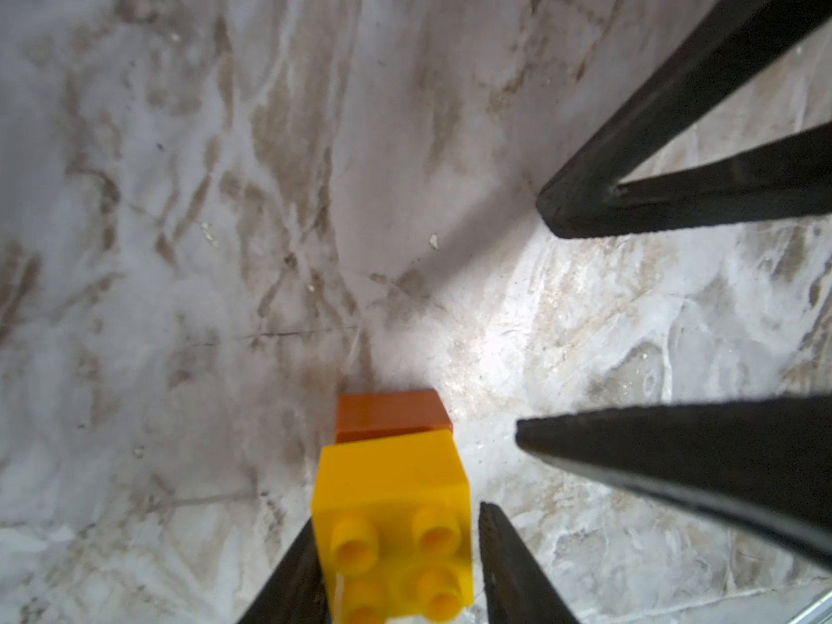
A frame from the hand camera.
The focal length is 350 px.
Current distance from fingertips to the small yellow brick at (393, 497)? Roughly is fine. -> It measures 3 cm.
